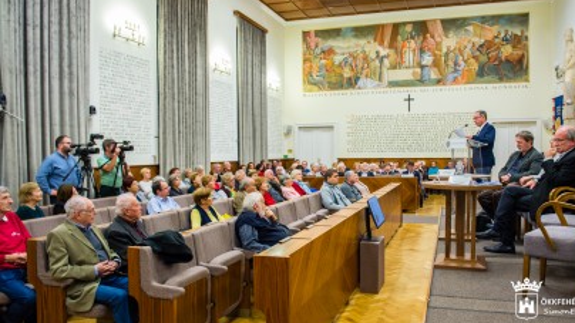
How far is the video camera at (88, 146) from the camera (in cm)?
528.9
